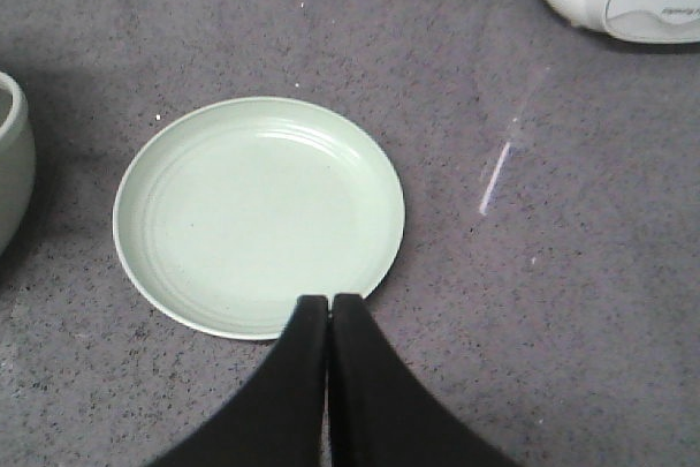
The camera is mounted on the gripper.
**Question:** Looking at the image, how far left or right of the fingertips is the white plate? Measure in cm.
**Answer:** Left 4.9 centimetres

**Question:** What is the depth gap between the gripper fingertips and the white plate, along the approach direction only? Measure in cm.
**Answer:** 28.6 centimetres

